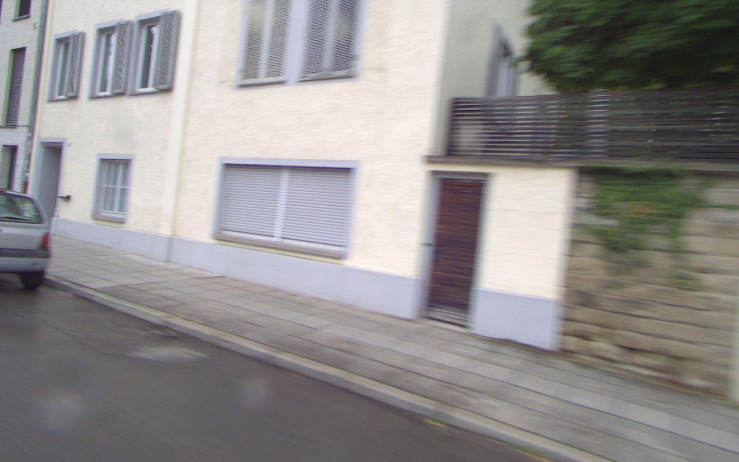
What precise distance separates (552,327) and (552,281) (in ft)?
1.97

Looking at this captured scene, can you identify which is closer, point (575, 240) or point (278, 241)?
point (575, 240)

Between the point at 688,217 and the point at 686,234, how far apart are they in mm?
202

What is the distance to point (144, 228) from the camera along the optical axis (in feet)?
36.6

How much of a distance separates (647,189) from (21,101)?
1625cm

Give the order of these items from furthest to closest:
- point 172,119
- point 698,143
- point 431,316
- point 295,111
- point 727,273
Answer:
point 172,119 → point 295,111 → point 431,316 → point 698,143 → point 727,273

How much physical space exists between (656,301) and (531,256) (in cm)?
156

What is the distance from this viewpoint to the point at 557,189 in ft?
22.0

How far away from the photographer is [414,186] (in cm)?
773

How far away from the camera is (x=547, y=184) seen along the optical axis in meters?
6.78

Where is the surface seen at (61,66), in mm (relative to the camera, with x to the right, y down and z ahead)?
(-9059, -4648, 13738)

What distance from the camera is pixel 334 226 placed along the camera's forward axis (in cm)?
861

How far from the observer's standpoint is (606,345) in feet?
20.8

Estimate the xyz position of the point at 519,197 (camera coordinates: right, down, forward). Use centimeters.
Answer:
(214, -47, 696)

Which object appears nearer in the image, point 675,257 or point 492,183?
point 675,257

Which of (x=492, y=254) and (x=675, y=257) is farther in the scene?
(x=492, y=254)

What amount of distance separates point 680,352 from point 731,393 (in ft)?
2.04

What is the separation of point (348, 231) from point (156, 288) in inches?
135

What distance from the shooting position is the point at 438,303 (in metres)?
7.67

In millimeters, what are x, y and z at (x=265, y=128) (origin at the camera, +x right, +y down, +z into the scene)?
(-2065, -1947, 9402)

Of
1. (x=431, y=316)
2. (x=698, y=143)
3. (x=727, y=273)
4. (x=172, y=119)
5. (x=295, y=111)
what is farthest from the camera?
(x=172, y=119)

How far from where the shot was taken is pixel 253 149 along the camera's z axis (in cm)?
955

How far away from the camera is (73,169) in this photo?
12.8 metres
